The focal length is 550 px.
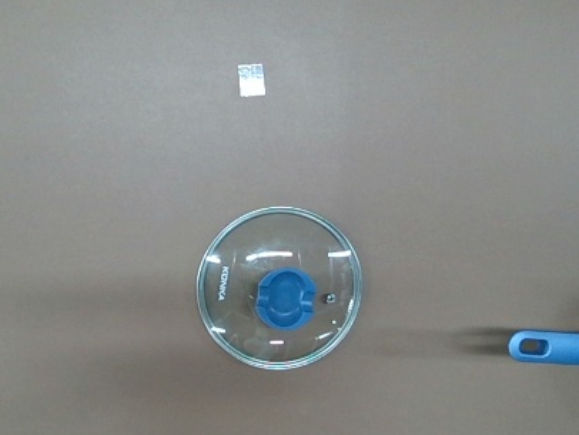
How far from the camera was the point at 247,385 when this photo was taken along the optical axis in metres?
0.582

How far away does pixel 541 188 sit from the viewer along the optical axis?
608mm

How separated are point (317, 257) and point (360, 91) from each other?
0.172 metres

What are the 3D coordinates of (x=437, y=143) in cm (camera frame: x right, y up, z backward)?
(14.9, 7.5, -58.8)

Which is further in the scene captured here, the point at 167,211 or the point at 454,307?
the point at 454,307

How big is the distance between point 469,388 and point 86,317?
0.421 metres

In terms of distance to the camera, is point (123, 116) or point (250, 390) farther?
point (250, 390)

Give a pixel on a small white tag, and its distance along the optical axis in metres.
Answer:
[251, 79], 0.556 metres

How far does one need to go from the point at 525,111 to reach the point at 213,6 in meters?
0.334

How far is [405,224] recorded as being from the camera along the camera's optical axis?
1.938 feet

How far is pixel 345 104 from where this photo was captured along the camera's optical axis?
0.571 metres

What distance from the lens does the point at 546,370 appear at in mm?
627

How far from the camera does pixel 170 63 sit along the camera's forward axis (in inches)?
21.38

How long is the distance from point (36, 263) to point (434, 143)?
0.425 metres

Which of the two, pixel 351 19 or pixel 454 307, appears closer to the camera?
pixel 351 19

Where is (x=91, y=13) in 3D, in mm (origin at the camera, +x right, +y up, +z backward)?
(-192, 198, -528)

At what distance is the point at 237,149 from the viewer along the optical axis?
56.0 centimetres

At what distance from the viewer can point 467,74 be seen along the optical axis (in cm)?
58.6
